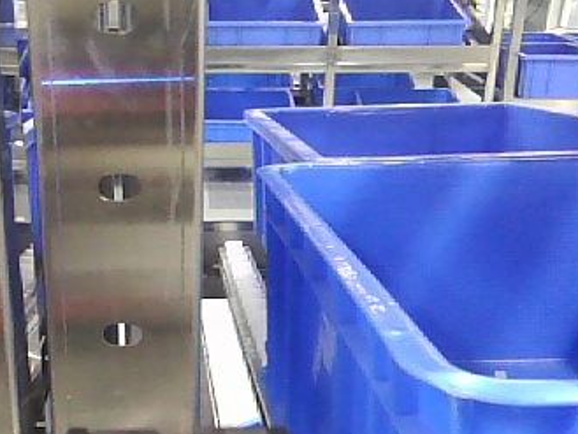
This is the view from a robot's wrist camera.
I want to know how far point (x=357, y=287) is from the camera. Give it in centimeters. 34.0 centimeters or so.
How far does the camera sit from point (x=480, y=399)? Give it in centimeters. I'd say 24.8 centimeters.
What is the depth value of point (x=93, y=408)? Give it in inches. It's about 10.5 inches away.
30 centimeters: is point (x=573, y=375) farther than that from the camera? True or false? true
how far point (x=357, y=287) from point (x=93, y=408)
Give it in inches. About 4.7 inches.
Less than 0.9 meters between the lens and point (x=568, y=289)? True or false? true
